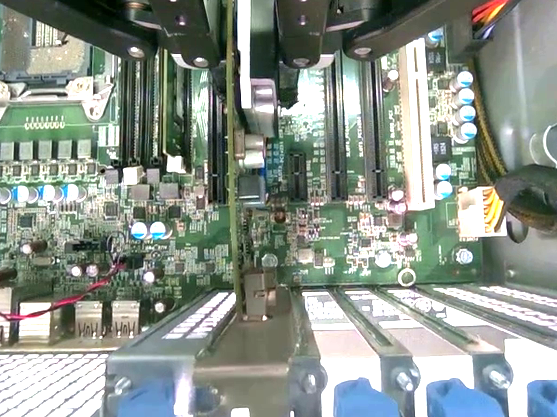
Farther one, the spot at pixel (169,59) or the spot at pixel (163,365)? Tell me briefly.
The spot at pixel (169,59) is further.

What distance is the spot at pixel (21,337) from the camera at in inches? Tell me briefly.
6.3 inches, roughly.

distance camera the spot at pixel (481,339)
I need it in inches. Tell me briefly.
It's roughly 3.7 inches from the lens.

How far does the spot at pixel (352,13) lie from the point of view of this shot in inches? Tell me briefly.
Roughly 3.6 inches.

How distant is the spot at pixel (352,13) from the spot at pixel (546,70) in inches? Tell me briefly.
Looks like 4.4 inches.

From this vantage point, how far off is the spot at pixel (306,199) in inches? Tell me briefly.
I'd estimate 7.4 inches.

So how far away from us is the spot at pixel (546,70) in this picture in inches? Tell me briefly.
It's roughly 5.9 inches from the lens.

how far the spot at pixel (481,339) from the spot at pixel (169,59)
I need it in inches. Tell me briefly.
7.3 inches or so.

